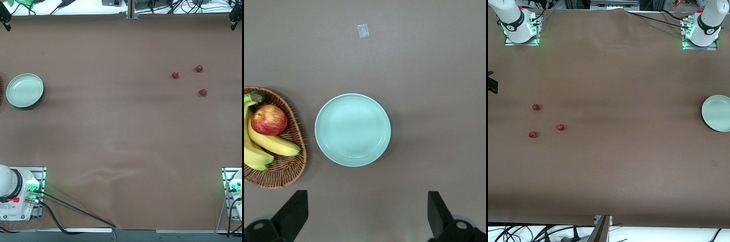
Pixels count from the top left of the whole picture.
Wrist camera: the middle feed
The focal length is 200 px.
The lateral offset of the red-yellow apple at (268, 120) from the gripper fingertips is 0.25 metres left.
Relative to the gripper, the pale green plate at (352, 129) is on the left.
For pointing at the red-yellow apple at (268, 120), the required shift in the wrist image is up.
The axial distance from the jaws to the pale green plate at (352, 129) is 0.39 metres.
